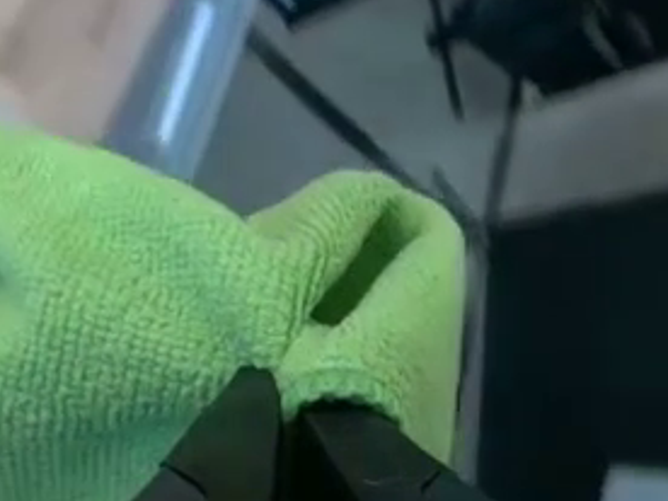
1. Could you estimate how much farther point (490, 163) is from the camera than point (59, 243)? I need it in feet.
9.2 ft
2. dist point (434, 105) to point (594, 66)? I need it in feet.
1.7 ft
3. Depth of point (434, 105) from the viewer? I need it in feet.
8.8 ft
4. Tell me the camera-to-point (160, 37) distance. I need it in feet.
1.8 ft
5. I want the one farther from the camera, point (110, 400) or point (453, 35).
point (453, 35)
